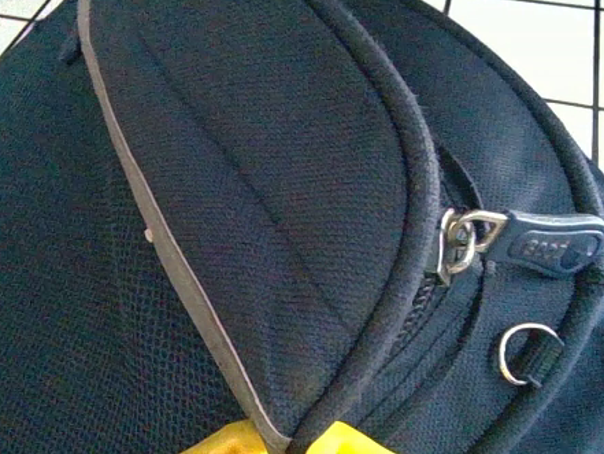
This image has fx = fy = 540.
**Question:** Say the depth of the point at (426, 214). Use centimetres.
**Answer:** 9.0 cm

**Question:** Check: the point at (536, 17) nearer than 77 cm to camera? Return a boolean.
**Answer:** True

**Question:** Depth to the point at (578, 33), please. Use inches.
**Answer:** 15.1 in

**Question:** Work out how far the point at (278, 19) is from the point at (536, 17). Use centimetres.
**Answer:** 34.8 cm

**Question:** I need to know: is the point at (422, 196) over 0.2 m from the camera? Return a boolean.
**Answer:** False

